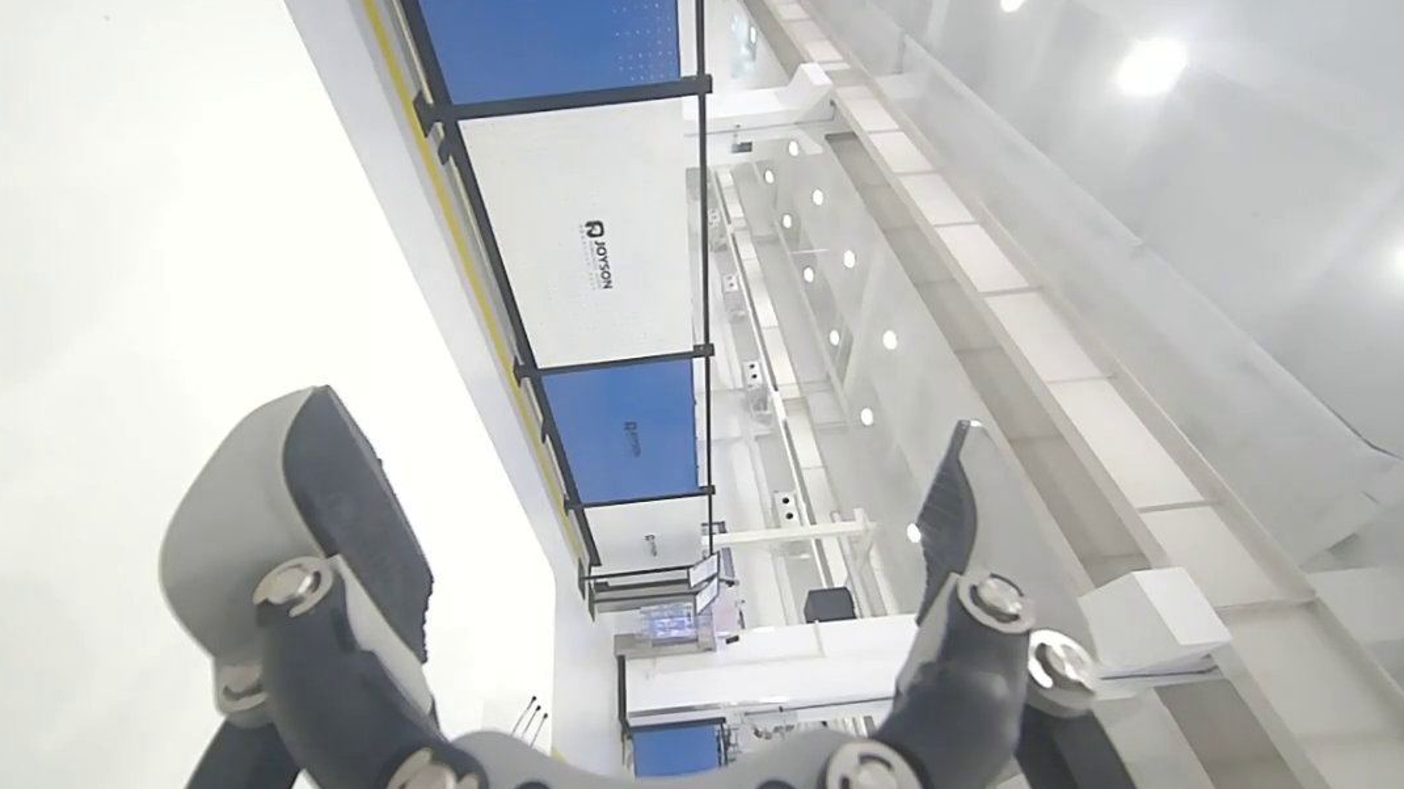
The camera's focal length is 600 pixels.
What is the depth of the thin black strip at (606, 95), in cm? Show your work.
True span ≈ 100.8 cm
Endpoints: (432, 115), (712, 83)
Span in the image = √((712 - 432)² + (115 - 83)²) = 282 px
Depth = focal length × true span / span in the image = 600 × 100.8 / 282 = 214.5 cm
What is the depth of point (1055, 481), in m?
3.962
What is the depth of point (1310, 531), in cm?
270.8
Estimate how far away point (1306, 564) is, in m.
2.732
